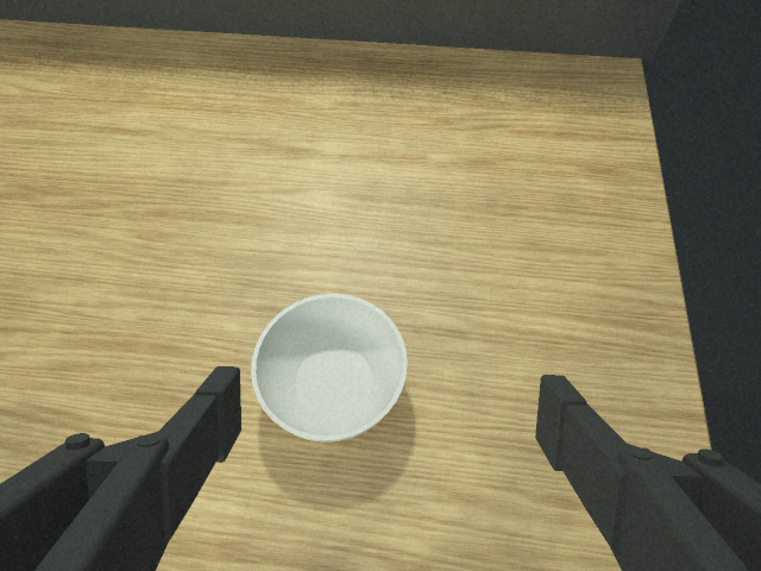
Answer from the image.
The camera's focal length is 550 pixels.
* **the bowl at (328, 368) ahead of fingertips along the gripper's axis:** 0.215 meters
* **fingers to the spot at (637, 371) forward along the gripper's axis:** 0.215 meters
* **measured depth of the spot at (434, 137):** 0.509 meters
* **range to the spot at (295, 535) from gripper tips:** 0.219 meters
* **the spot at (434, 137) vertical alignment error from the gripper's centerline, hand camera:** 0.099 meters up
